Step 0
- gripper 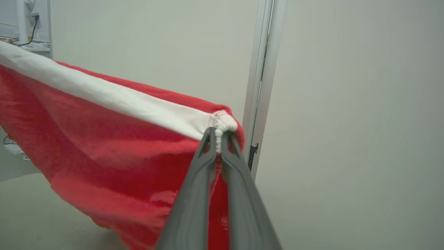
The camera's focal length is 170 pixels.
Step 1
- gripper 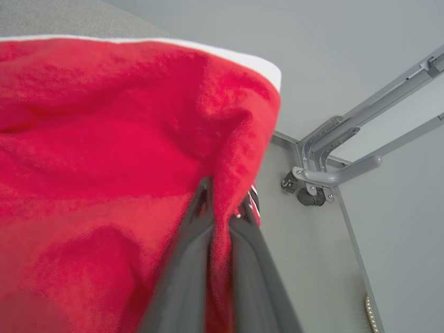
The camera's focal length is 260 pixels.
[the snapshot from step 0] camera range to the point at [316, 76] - 17.8 inches
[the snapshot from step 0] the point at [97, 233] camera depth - 13.1 inches
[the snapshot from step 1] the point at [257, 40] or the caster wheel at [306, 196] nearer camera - The point at [257, 40]
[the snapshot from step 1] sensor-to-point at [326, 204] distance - 34.8 inches
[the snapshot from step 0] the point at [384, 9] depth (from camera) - 14.6 inches
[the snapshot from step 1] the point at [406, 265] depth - 24.3 inches
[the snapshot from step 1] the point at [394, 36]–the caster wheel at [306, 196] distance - 18.9 inches
